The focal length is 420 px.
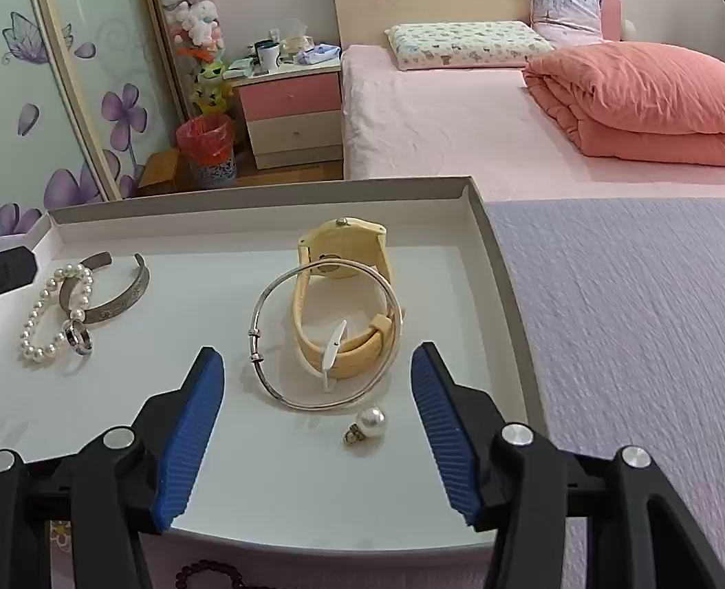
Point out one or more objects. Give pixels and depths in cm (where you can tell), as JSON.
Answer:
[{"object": "single pearl earring", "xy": [369, 424], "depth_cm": 16.7}, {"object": "yellow watch", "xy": [344, 302], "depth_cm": 22.8}, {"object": "thin silver bangle", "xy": [320, 336]}, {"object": "lilac table", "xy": [698, 350]}]

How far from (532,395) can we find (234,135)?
2.063 metres

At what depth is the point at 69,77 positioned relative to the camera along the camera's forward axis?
102.5 centimetres

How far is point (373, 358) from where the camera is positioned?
0.190 m

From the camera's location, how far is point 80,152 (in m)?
1.182

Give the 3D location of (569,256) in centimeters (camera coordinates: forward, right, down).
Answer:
(24.3, 13.0, -2.1)

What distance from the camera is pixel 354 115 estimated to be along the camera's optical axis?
1.209m

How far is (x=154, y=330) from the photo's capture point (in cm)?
22.1

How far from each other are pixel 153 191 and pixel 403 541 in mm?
1682

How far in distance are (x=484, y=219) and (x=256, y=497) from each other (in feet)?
0.582

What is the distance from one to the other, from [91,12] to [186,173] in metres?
0.841

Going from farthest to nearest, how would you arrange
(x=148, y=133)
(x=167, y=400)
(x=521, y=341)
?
(x=148, y=133) > (x=521, y=341) > (x=167, y=400)

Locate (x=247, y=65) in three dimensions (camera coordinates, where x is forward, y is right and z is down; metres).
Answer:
(1.661, -0.506, -1.025)

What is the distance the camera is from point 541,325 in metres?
0.208

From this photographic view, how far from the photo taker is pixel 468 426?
0.282ft

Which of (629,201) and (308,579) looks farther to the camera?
(629,201)

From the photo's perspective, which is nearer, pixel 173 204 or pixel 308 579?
pixel 308 579

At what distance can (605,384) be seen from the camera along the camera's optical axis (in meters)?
0.177
